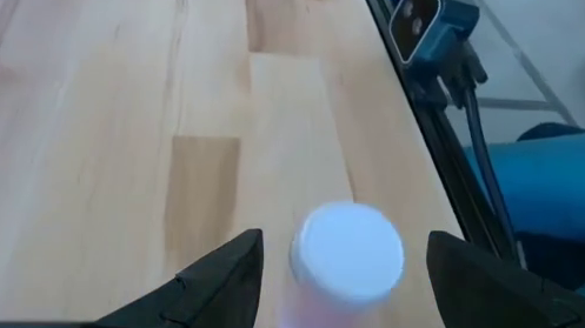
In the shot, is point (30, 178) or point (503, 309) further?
point (30, 178)

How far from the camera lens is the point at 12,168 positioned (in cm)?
15.8

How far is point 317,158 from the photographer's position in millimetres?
190

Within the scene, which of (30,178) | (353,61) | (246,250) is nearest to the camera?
(246,250)

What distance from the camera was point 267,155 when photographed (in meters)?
0.18

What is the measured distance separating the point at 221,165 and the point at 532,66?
7.045 feet

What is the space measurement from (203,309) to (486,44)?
219.5 cm

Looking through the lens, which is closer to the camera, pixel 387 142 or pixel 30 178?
pixel 30 178

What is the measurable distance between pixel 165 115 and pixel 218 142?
3.0cm

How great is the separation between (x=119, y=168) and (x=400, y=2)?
19.1cm

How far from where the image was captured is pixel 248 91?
0.696 feet

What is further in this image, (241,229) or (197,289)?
(241,229)

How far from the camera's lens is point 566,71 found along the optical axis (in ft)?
6.20

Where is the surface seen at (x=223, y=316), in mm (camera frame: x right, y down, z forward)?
(-13, 29, 71)

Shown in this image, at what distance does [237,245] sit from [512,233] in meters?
0.15

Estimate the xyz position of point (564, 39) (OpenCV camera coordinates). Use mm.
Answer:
(1572, -722, 2119)

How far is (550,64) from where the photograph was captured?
74.80 inches

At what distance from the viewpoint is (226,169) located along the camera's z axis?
0.18 metres

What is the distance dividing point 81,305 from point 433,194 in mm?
157

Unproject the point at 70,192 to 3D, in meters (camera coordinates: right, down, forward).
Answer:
(-0.088, 0.011, 0.156)

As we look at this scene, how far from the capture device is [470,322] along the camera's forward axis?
80mm

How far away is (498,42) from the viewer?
1.94 m

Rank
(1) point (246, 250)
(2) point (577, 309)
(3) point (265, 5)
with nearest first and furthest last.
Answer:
(2) point (577, 309) < (1) point (246, 250) < (3) point (265, 5)
